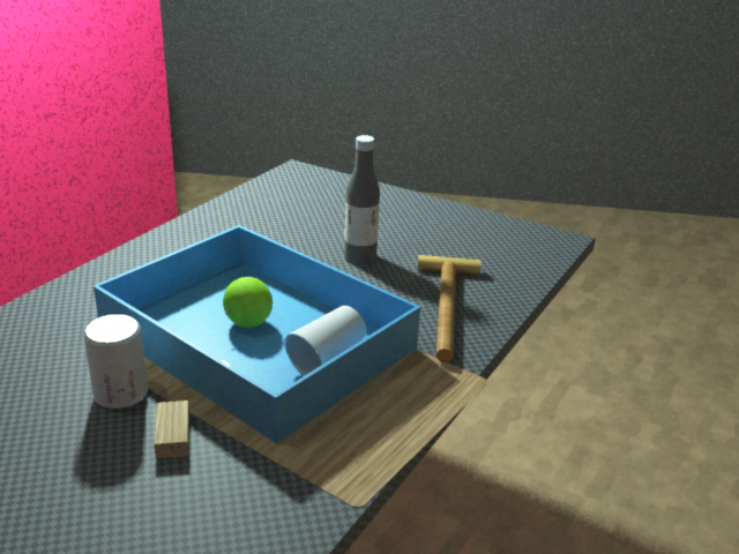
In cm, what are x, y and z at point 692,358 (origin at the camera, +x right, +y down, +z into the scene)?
(108.2, 27.4, 275.8)

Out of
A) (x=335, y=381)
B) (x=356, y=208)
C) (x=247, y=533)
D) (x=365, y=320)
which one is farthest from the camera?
(x=356, y=208)

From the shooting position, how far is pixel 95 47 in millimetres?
2301

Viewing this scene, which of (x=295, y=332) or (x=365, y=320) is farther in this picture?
(x=365, y=320)

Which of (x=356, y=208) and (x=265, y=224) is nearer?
(x=356, y=208)

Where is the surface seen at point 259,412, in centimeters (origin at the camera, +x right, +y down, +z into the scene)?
(-14.2, 17.5, 102.5)

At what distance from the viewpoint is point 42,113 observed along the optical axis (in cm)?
220.2

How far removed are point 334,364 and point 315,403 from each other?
58 millimetres

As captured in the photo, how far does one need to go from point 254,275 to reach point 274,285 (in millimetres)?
51

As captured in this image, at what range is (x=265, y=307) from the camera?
1220 mm

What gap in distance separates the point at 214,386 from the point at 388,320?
302 millimetres

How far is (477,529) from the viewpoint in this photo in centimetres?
204.1

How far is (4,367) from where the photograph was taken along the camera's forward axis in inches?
44.87

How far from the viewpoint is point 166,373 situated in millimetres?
1144

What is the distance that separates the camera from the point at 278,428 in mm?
1016

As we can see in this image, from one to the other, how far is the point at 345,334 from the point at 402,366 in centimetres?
11.3

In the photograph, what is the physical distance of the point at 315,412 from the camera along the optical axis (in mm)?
1071
